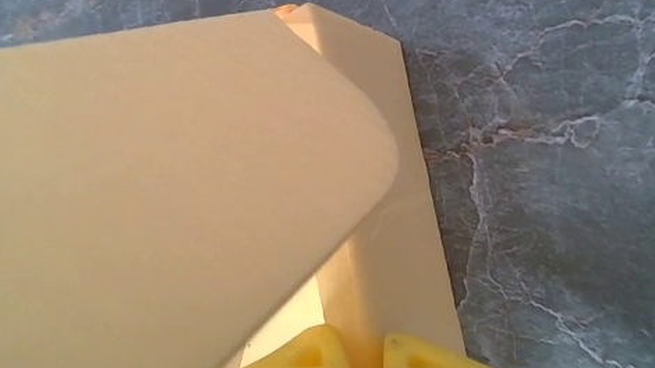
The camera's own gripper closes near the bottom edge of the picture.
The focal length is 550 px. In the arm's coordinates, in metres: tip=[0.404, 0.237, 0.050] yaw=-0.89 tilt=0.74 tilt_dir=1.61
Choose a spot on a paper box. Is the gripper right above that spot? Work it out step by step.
Paper box: pixel (381, 243)
Spot straight below the gripper: (450, 316)
Gap right in the image ≈ -0.005 m
Gap up in the image ≈ 0.018 m
Image right, in the arm's axes = (cos(yaw), sin(yaw)) = (cos(-0.89), sin(-0.89)) = (0.629, -0.777)
Image up, in the arm's axes = (-sin(yaw), cos(yaw)) = (0.777, 0.629)
Move = gap right × image right + gap up × image up = -0.005 × (0.629, -0.777) + 0.018 × (0.777, 0.629) = (0.011, 0.015) m
New position = tip + move = (0.404, 0.237) + (0.011, 0.015) = (0.415, 0.252) m
Length of the move = √(0.011² + 0.015²) = 0.019 m
Lined up (within 0.02 m)? 0.019 < 0.02, so yes
